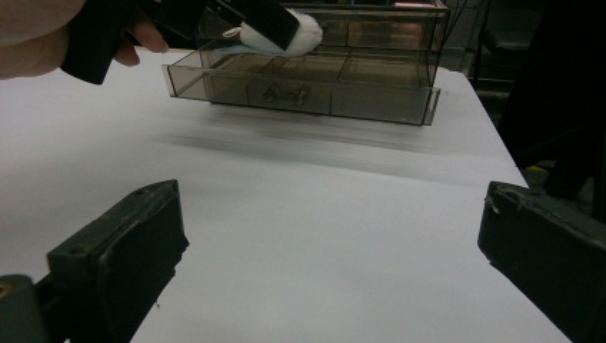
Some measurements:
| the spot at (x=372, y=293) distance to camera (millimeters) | 156 |
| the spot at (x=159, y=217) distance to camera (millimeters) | 78 |
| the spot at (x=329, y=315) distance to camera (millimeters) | 147 |
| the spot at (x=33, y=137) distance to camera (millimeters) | 287 |
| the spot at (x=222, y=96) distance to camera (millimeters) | 270 |
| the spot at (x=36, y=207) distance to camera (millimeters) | 209 |
